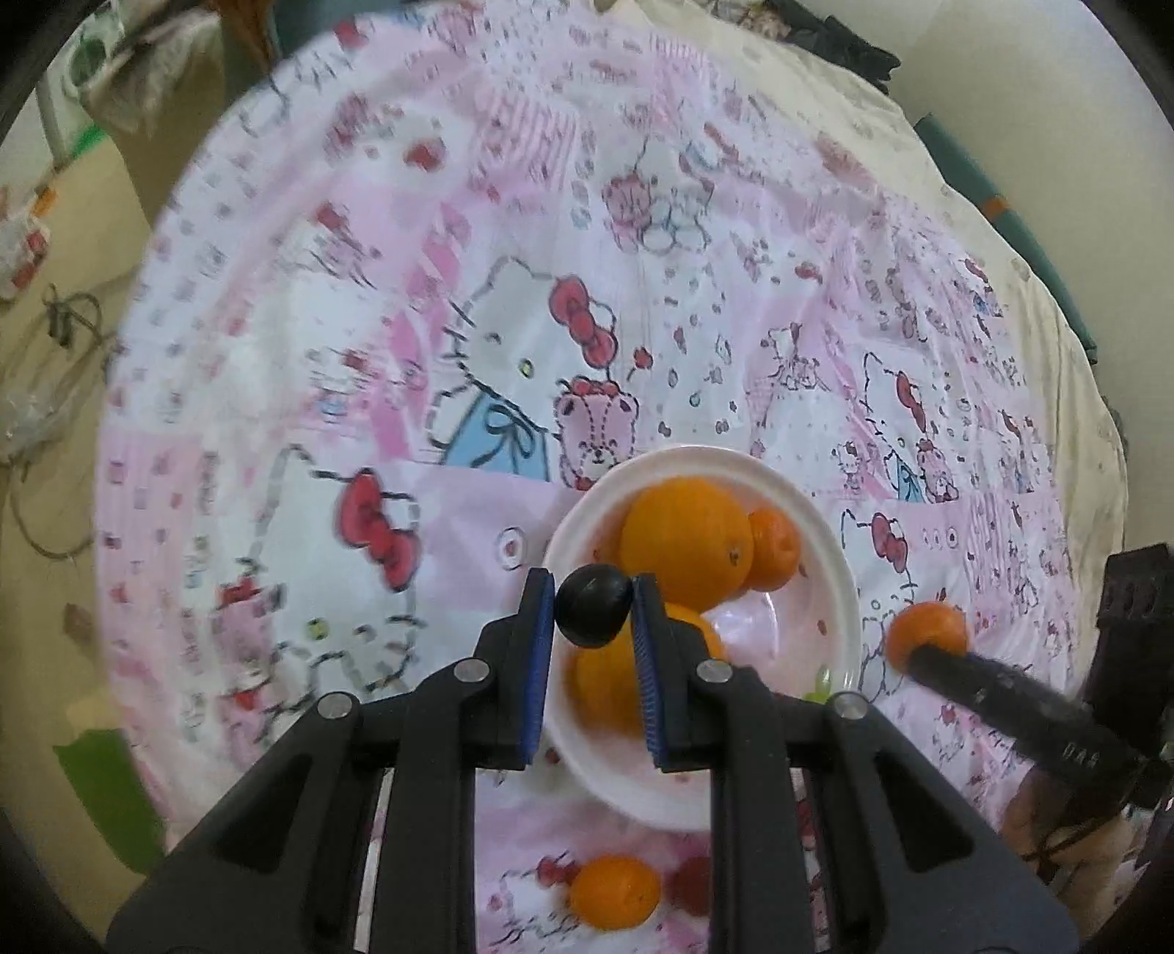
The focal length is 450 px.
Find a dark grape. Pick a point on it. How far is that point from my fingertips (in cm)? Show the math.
Where the fingertips would meet: pixel (588, 589), depth ≈ 13.1 cm
Dark grape: pixel (593, 605), depth ≈ 11.5 cm
Ahead = object depth - fingertip depth = 11.5 - 13.1 = -1.6 cm
Right of the fingertips ≈ 0.1 cm
Down from the fingertips ≈ 0.1 cm
Total distance = sqrt(ahead^2 + right^2 + down^2) = sqrt((-1.6)^2 + 0.1^2 + 0.1^2) = 1.6 cm
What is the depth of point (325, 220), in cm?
18.7
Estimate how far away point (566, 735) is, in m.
0.159
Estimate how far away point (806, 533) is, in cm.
24.7
